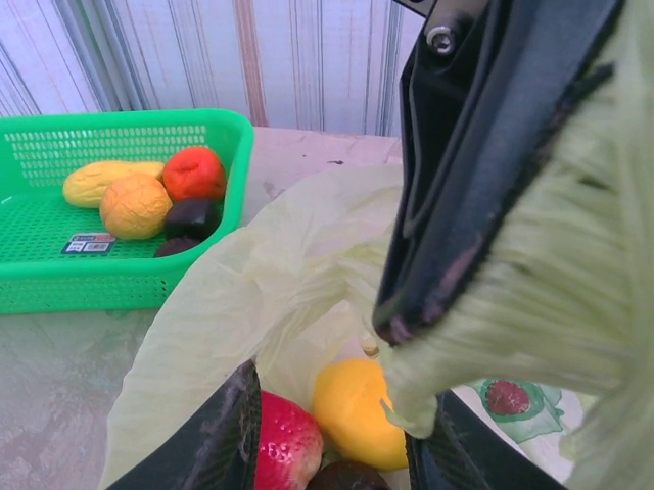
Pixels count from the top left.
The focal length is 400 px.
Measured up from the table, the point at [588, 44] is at 12.0 in.
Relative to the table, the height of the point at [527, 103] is 11.8 in.
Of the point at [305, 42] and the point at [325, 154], the point at [325, 154] is lower.
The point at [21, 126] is 3.4 in above the table.
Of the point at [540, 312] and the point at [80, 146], the point at [80, 146] is lower.
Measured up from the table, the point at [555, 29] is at 12.1 in.
